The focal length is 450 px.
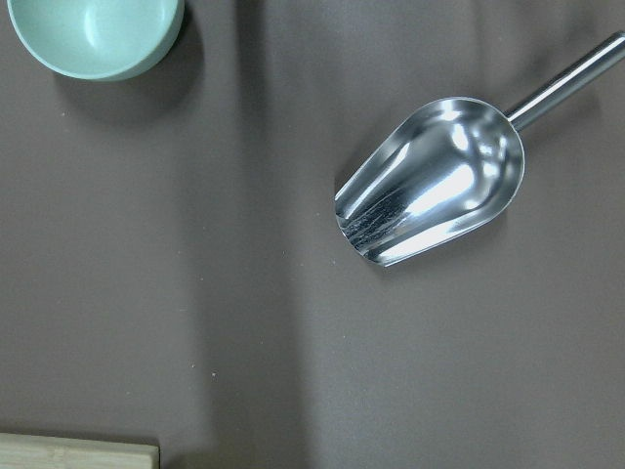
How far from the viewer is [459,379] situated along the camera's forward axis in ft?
1.217

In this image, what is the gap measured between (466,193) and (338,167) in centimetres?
10.4

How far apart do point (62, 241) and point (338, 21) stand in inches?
11.95

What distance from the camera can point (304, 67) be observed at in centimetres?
37.5

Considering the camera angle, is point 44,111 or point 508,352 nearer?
point 508,352

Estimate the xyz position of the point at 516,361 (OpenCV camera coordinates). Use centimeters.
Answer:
(16.6, 10.5, 36.7)

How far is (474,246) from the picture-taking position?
0.368m

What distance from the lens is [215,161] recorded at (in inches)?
15.07

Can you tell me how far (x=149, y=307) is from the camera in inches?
15.37

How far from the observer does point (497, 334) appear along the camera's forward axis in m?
0.368

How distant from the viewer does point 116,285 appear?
39.2 centimetres

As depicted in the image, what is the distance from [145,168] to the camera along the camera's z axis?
0.388 m

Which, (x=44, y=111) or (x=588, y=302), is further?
(x=44, y=111)

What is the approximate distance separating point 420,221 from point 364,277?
0.067 metres

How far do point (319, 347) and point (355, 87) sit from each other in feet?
0.718

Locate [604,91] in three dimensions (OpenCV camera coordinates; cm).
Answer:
(23.2, -11.2, 35.6)

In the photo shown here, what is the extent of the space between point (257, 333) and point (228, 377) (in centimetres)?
4.6

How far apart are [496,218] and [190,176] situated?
0.842ft

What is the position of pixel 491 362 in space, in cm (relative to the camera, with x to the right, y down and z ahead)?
(14.7, 10.6, 36.9)

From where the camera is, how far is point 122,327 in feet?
1.288
